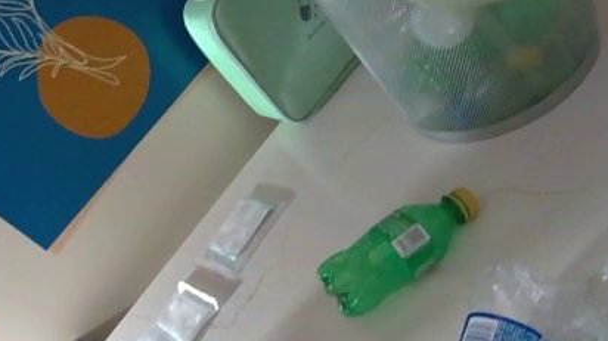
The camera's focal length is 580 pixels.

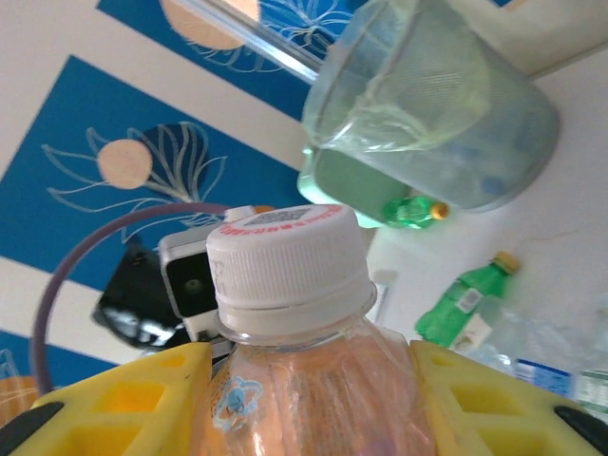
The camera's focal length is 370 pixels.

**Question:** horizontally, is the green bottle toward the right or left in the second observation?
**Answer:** right

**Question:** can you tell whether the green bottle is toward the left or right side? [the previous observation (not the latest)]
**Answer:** right

